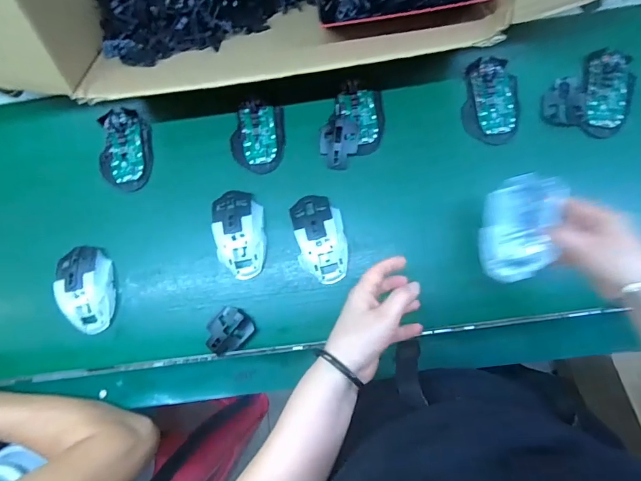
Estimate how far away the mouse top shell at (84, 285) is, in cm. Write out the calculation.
Edges: (85, 245), (86, 334)
Actual size ≈ 11.9 cm
Size in the image = √((86 - 85)² + (334 - 245)²) = 89 px
Focal length ≈ 410 px
Distance from the camera = focal length × actual size / size in the image = 410 × 11.9 / 89 = 54.8 cm
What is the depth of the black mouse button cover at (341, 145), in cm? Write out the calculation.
Edges: (339, 115), (339, 170)
Actual size ≈ 7.3 cm
Size in the image = 170 - 115 = 55 px
Distance from the camera = focal length × actual size / size in the image = 410 × 7.3 / 55 = 54.4 cm
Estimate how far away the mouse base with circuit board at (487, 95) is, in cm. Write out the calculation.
Edges: (492, 56), (491, 145)
Actual size ≈ 11.9 cm
Size in the image = √((492 - 491)² + (145 - 56)²) = 89 px
Distance from the camera = focal length × actual size / size in the image = 410 × 11.9 / 89 = 54.8 cm
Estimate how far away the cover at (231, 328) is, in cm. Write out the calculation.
Edges: (246, 312), (209, 349)
Actual size ≈ 6.9 cm
Size in the image = √((246 - 209)² + (349 - 312)²) = 52 px
Distance from the camera = focal length × actual size / size in the image = 410 × 6.9 / 52 = 54.4 cm
